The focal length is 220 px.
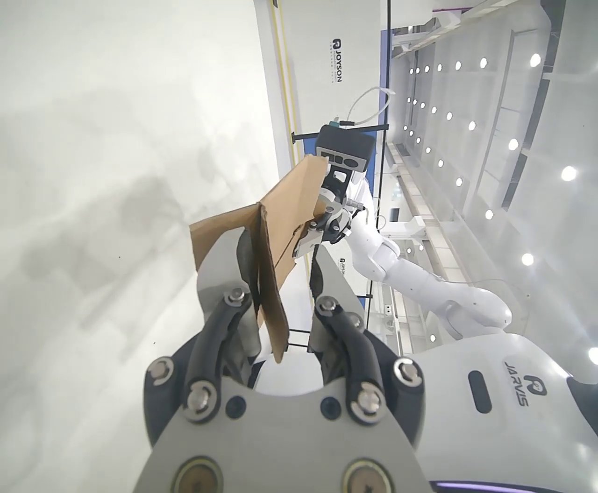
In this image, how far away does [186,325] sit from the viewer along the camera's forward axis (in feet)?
1.053

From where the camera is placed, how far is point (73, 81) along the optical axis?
16.5cm

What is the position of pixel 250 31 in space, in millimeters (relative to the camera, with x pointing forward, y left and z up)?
(464, 77, 481)

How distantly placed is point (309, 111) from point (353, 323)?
3.227 meters

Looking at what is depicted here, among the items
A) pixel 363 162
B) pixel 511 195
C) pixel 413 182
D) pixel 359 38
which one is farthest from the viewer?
pixel 413 182

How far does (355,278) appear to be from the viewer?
407.8cm

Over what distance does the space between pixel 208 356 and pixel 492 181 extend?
6234mm

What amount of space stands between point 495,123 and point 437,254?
2980 millimetres

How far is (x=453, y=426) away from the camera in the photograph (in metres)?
0.326

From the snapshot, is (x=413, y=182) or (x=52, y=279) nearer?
(x=52, y=279)

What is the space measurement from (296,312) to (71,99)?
11.312ft

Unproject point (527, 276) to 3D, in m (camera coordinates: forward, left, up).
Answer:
(3.669, -4.284, -0.461)

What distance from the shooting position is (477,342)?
40.6cm

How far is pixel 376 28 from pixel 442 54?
5049 mm

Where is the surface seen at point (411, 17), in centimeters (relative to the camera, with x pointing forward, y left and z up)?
(346.5, -215.4, 398.6)

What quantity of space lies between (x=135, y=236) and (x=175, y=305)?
0.109 meters

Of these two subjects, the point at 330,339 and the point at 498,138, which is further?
the point at 498,138

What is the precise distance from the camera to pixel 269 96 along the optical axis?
222.4cm

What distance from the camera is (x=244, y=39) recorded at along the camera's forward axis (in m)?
0.436

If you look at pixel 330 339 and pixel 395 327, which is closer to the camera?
pixel 330 339

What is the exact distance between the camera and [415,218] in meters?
6.036

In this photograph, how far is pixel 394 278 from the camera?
1.808 ft

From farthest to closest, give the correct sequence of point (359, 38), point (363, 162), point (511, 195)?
point (511, 195) → point (359, 38) → point (363, 162)
